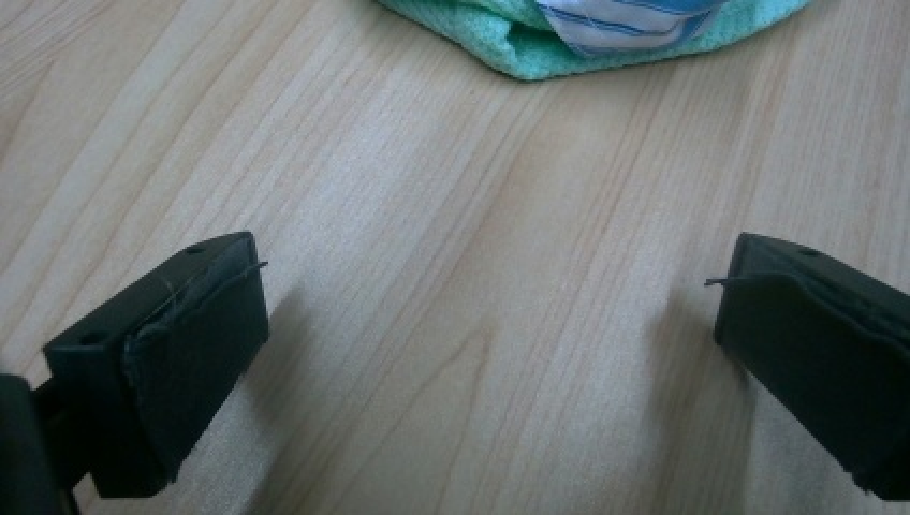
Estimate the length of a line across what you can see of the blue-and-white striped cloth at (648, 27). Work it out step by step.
True size ~ 3.7 cm
Endpoints: (552, 27), (707, 27)
Apparent size = 707 - 552 = 155 px
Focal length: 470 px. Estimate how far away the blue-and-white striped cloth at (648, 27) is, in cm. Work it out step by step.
Distance from the camera = focal length * true size / apparent size = 470 * 3.7 / 155 = 11.2 cm
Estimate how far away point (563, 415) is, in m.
0.09
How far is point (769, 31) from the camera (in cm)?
13.1
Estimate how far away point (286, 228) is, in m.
0.11
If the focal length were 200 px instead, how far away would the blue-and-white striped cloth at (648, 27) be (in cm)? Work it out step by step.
Distance from the camera = focal length * true size / apparent size = 200 * 3.7 / 155 = 4.8 cm
